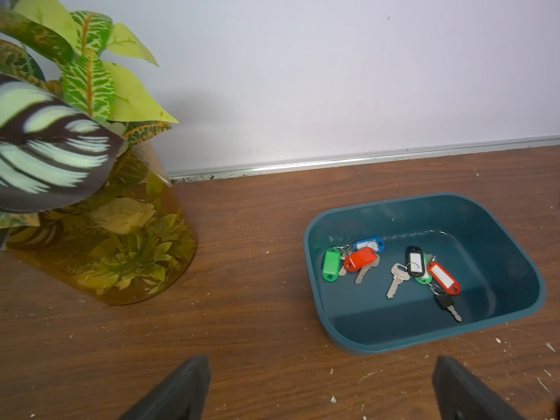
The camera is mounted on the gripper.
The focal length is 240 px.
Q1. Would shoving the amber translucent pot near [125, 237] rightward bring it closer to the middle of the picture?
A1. Yes

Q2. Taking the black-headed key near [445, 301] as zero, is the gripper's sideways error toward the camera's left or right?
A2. Left

